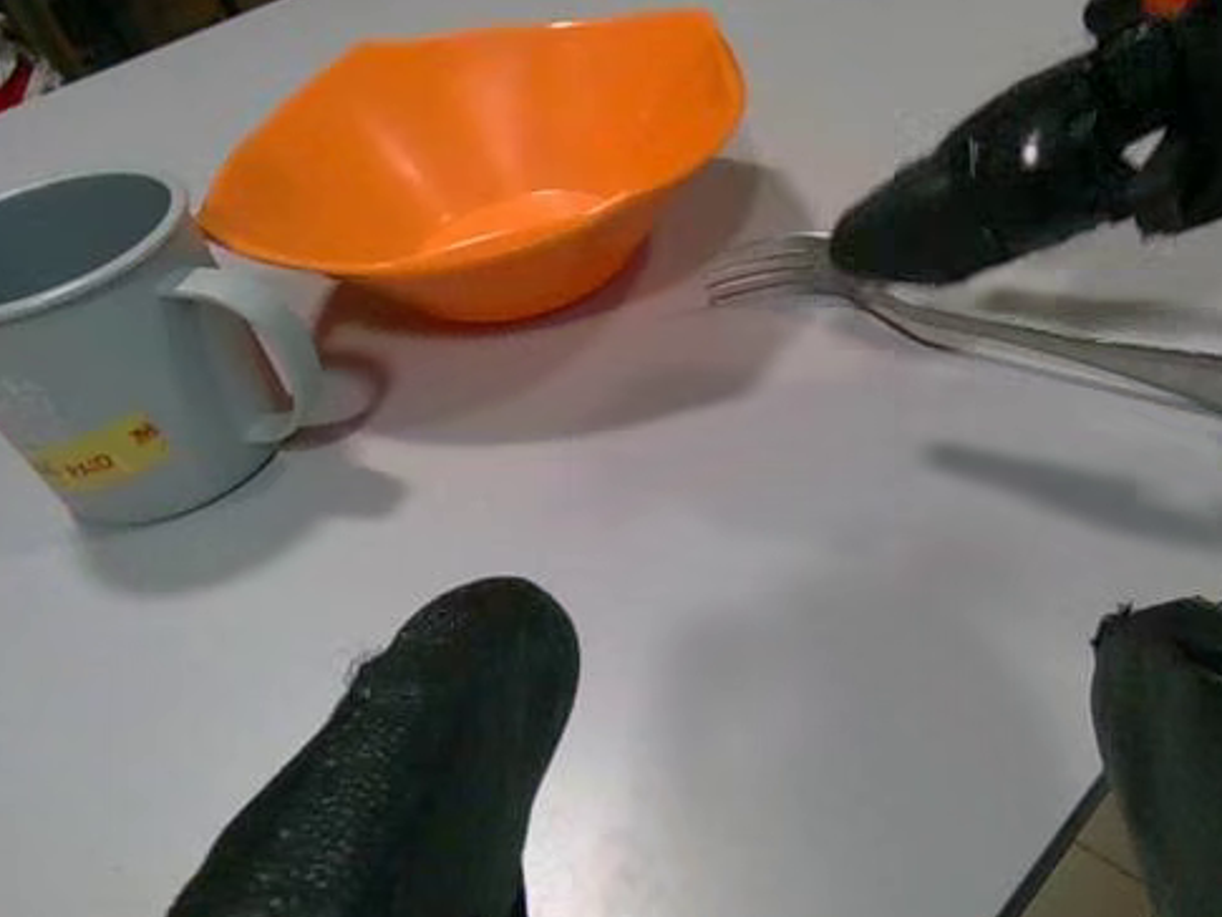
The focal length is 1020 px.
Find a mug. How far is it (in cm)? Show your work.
Pixel: (79, 336)
Endpoints: (4, 434), (210, 252)
Span in the image = sqrt((210 - 4)^2 + (434 - 252)^2) = 275 px
True span: about 7.2 cm
Depth = focal length * true span / span in the image = 1020 * 7.2 / 275 = 26.7 cm
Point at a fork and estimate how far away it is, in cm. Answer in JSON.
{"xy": [1062, 353], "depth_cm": 30.6}
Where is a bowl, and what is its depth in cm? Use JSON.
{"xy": [485, 159], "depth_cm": 40.1}
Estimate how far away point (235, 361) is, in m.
0.289
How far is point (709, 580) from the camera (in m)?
0.267
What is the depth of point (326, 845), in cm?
6.1
